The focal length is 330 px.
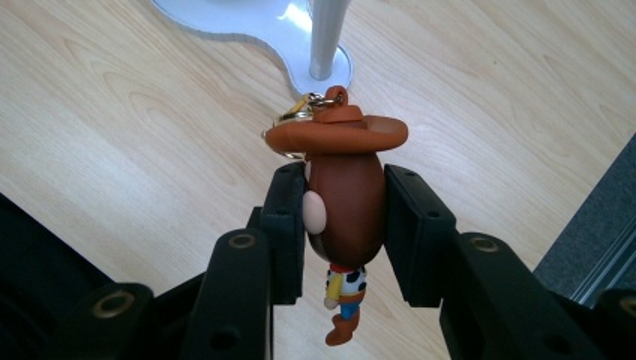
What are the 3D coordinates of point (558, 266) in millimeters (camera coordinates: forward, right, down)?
(1088, 812, 292)

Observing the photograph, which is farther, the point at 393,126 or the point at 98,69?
the point at 98,69

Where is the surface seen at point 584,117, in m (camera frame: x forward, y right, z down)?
(0.327, 0.270, -0.063)

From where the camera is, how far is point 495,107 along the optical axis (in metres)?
0.320

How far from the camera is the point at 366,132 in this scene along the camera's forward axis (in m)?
0.090

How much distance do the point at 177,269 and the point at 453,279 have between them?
27.8 centimetres

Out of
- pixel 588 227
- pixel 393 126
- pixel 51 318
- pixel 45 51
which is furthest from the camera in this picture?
pixel 588 227

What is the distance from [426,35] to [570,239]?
44.50 inches

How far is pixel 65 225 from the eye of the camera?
28.9 cm

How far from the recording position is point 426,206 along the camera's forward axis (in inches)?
3.13

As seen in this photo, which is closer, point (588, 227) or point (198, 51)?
point (198, 51)

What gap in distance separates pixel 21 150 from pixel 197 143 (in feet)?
0.504

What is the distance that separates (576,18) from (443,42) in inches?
5.65

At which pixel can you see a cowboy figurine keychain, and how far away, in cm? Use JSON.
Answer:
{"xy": [345, 195], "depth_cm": 9.3}

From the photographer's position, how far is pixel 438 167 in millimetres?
314

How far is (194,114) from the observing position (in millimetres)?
299

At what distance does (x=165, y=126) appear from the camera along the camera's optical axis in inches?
11.70

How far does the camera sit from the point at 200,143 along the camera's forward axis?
29.9cm
